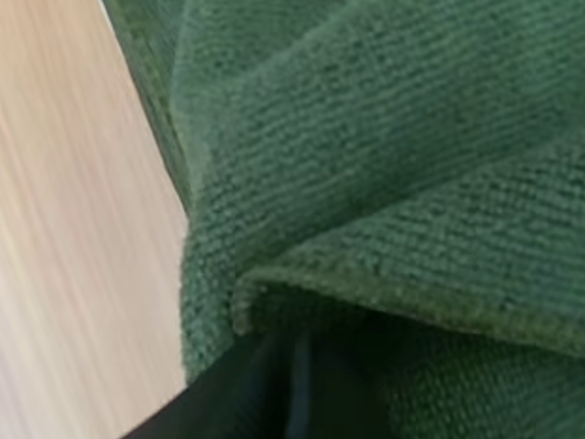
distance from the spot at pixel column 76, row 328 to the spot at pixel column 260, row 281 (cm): 12.7
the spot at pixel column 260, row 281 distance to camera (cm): 13.1
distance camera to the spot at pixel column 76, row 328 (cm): 23.9
